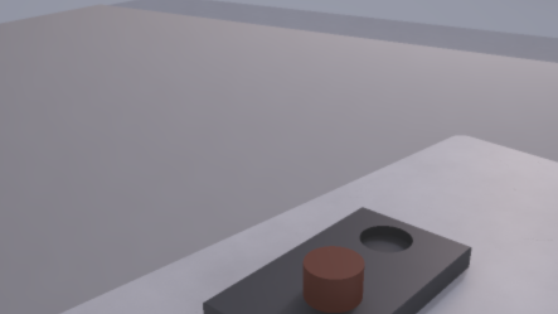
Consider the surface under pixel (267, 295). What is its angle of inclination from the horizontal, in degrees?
0
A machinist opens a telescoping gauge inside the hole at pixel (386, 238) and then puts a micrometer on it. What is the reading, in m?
0.029
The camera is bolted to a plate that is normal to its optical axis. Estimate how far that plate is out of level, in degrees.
67
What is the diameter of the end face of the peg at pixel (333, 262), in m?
0.028
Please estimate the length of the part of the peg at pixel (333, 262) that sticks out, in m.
0.018
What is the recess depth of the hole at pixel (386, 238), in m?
0.006
